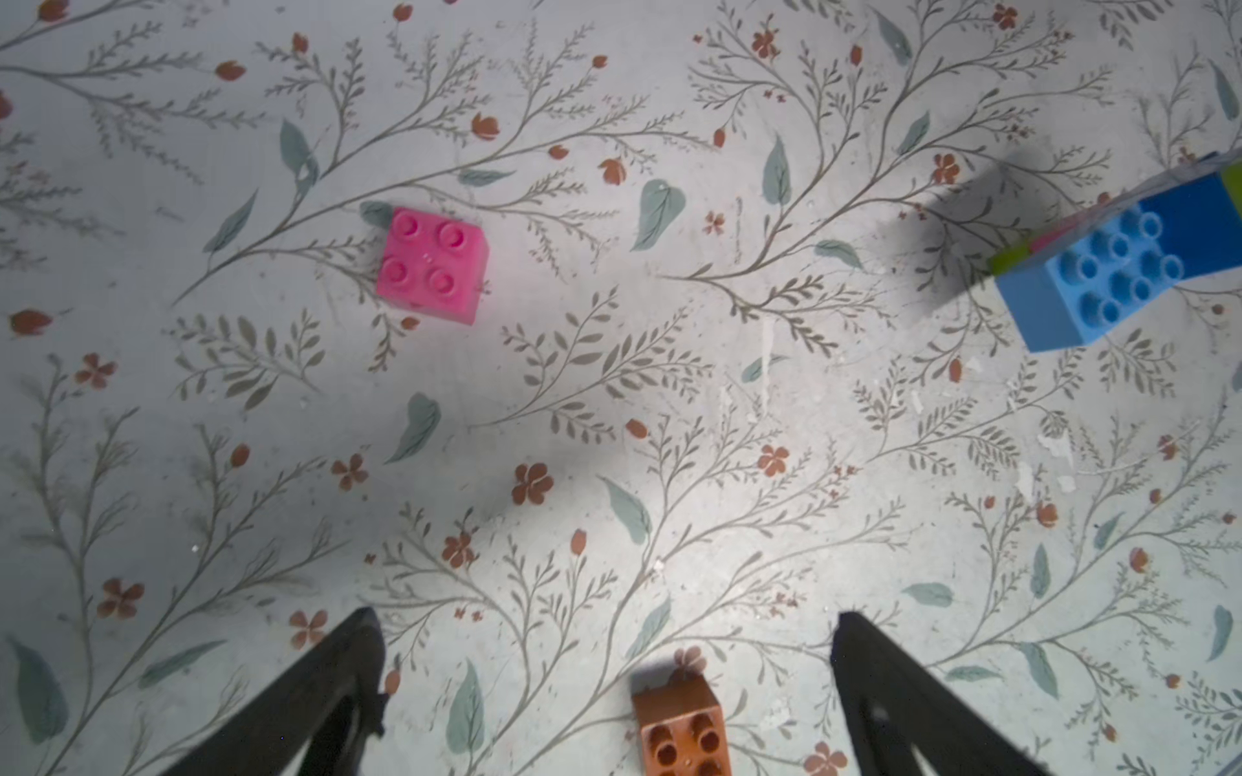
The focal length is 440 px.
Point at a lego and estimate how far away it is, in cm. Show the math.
Location: (433, 268)
Edge pixels: (422, 311), (446, 218)
Size in the image = sqrt((446 - 422)^2 + (311 - 218)^2) = 96 px
Real size ≈ 3.3 cm
Distance from the camera = focal length * real size / size in the image = 440 * 3.3 / 96 = 15.1 cm
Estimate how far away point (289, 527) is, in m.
0.162
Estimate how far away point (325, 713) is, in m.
0.073
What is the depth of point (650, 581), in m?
0.180
